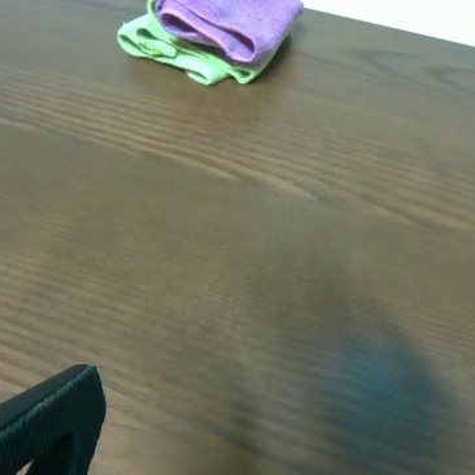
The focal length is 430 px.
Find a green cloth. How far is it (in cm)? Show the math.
Location: (144, 40)
Edges: (121, 27), (254, 78)
Apparent span = √((254 − 121)² + (78 − 27)²) = 142 px
Actual span ≈ 13.4 cm
Depth = focal length × actual span / apparent span = 430 × 13.4 / 142 = 40.6 cm
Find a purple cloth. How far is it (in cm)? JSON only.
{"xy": [242, 27], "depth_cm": 37.1}
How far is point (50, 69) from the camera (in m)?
0.381
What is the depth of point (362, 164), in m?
0.351
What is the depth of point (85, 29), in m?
0.436
